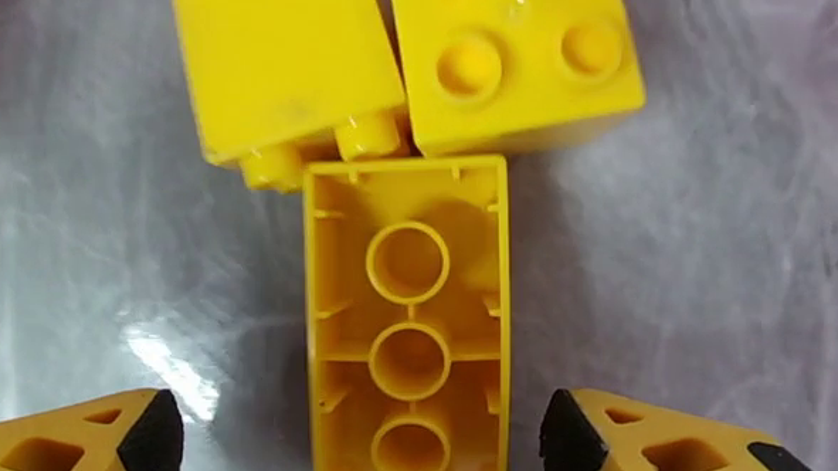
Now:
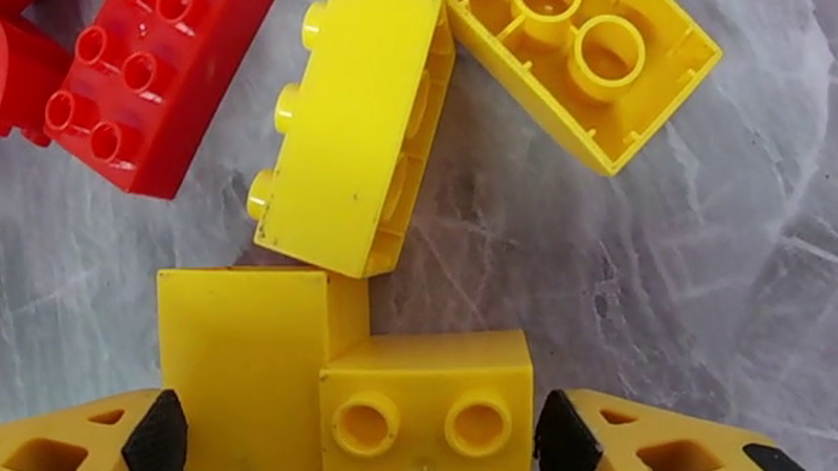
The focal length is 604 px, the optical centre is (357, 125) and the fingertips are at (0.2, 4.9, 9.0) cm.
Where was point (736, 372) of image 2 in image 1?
[808, 102]
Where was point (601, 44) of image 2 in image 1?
out of view
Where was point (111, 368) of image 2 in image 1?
[156, 33]
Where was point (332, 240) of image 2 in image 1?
out of view
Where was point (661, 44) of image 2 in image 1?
out of view
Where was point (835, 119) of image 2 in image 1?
out of view
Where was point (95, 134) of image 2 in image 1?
out of view
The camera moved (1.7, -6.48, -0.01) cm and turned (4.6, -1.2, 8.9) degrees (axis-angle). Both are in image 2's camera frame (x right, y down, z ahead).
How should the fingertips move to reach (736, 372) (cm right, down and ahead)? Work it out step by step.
In image 1: (808, 102)
Lens distortion: too large to triangulate
Depth by eye ≈ 9.9 cm
Right of the camera ≈ 8.1 cm
Down from the camera ≈ 5.3 cm
From the fingertips = (right, down, depth) - fingertips = (8.1, 5.3, 9.9) - (0.2, 4.9, 9.0) = (7.9, 0.4, 0.9) cm
If I closed now, would that point be between the fingertips? no
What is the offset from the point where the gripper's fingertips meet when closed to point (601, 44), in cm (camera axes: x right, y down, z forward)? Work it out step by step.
In image 1: out of view, so can't triangulate
Depth by eye ≈ 10.1 cm
Right of the camera ≈ 4.4 cm
Down from the camera ≈ -1.5 cm
From the fingertips = (right, down, depth) - fingertips = (4.4, -1.5, 10.1) - (0.2, 4.9, 9.0) = (4.2, -6.4, 1.1) cm
If I closed now, would that point be between the fingertips? no
